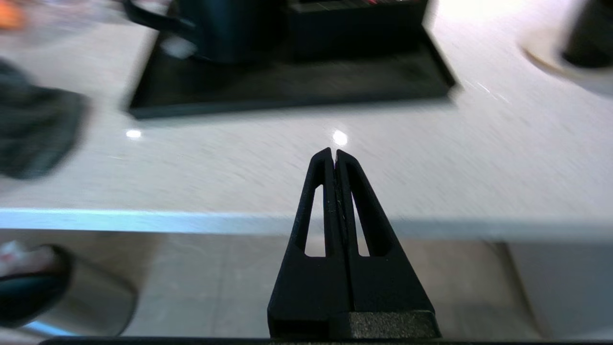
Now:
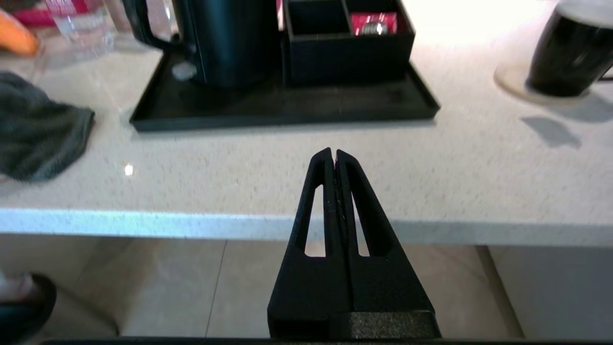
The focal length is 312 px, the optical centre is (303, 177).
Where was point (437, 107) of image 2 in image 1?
[456, 85]
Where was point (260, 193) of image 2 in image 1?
[265, 188]
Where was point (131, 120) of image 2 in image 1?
[128, 107]
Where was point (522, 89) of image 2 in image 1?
[552, 60]
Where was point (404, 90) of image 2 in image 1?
[420, 65]
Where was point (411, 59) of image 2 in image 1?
[426, 26]
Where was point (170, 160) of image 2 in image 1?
[169, 151]
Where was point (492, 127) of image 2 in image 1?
[515, 107]
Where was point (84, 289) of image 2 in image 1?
[101, 256]
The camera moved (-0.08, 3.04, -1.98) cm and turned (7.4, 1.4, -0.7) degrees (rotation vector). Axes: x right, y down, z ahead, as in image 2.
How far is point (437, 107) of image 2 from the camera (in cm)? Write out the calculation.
In image 1: (456, 85)
Lens distortion: small
Corrected for the turn = (456, 85) rotated by (-7.4, -1.4, 0.7) degrees = (443, 130)
Parallax in y = 130 - 107 = 23 px
Pixels from centre = 130 - 177 = -47 px
Depth = (focal length * move down - pixels from centre * move ahead) / parallax = (312 * 3.04 - (-47) * (-1.98)) / 23 = (948.48 - 93.06) / 23 = 855.42 / 23 = 37.2 cm
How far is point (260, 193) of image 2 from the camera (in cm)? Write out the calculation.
In image 1: (265, 188)
Lens distortion: small
Corrected for the turn = (265, 188) rotated by (-7.4, -1.4, 0.7) degrees = (256, 228)
Parallax in y = 228 - 193 = 35 px
Pixels from centre = 228 - 177 = 51 px
Depth = (focal length * move down - pixels from centre * move ahead) / parallax = (312 * 3.04 - 51 * (-1.98)) / 35 = (948.48 - (-100.98)) / 35 = 1049.46 / 35 = 30.0 cm
